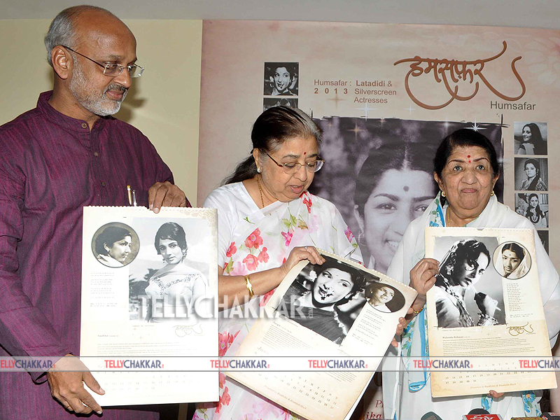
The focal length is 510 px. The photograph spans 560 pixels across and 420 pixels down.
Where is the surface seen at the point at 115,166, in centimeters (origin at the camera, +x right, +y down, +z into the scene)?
(-65, -17, 203)

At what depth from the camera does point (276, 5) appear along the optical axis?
369 centimetres

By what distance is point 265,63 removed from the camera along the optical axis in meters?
3.96

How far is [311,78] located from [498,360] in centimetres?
265

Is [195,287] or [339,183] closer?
[195,287]

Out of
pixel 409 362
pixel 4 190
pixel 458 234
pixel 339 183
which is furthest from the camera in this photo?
pixel 339 183

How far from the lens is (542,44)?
13.2 feet

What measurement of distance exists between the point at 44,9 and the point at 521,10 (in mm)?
3531

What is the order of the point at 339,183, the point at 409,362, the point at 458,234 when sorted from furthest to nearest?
the point at 339,183, the point at 409,362, the point at 458,234

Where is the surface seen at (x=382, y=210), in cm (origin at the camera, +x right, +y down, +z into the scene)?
(79, 0, 392)

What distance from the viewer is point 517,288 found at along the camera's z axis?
196 centimetres

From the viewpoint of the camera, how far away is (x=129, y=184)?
2.04 meters

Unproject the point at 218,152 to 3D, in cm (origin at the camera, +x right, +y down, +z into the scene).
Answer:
(-47, -45, 393)

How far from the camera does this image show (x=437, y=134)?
13.0 feet

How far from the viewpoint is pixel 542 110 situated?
4.00m

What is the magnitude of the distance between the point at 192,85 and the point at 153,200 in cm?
237

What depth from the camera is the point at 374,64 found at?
3.98m

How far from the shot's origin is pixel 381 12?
150 inches

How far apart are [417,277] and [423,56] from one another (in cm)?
253

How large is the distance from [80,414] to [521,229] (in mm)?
1792

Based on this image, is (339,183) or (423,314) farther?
(339,183)

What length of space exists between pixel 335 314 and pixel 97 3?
306 centimetres

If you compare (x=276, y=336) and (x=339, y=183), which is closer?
(x=276, y=336)
